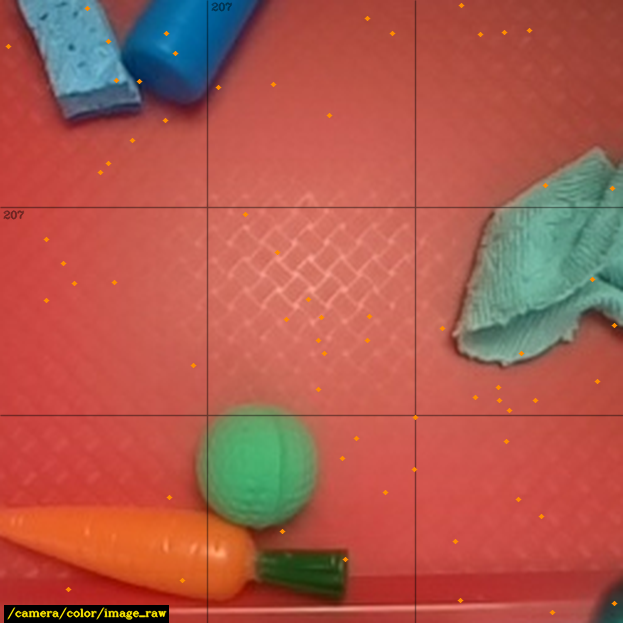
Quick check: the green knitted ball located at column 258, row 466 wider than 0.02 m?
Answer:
Yes
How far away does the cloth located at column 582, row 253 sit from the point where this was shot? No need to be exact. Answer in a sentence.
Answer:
From where the picture was taken, the cloth located at column 582, row 253 is about 0.28 m away.
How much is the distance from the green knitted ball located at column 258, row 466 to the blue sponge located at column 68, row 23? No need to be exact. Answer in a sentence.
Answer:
The real-world distance between the green knitted ball located at column 258, row 466 and the blue sponge located at column 68, row 23 is approximately 0.17 m.
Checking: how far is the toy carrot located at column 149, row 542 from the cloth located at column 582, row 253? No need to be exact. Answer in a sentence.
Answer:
Taking depth into account, the toy carrot located at column 149, row 542 and the cloth located at column 582, row 253 are 0.18 m apart.
